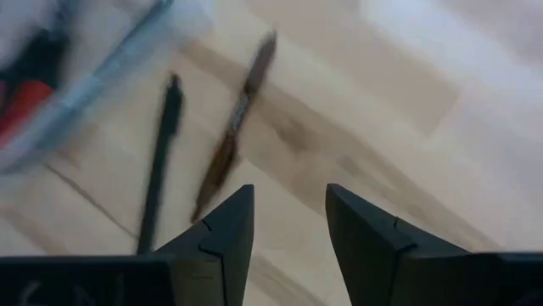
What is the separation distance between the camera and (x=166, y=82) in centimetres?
19.7

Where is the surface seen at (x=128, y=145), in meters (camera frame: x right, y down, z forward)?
(-0.099, -0.005, 0.193)

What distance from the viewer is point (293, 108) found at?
0.642ft

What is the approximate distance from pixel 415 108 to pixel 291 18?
0.363ft

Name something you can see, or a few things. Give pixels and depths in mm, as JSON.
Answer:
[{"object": "black pen", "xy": [161, 153], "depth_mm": 190}, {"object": "brown pen", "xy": [237, 127], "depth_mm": 194}]

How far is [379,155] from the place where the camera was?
0.635ft

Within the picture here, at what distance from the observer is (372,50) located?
7.86 inches

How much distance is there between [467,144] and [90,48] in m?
0.280

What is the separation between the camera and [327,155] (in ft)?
0.634

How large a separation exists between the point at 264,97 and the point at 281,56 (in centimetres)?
3.2

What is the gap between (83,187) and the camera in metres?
0.190

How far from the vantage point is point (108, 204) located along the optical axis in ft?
0.622

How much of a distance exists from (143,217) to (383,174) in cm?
16.9

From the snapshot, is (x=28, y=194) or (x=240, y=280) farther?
(x=28, y=194)

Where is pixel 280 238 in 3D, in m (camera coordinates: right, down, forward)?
(0.007, 0.058, 0.189)

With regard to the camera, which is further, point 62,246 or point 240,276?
point 62,246

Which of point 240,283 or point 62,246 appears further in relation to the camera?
point 62,246

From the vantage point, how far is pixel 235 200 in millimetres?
88
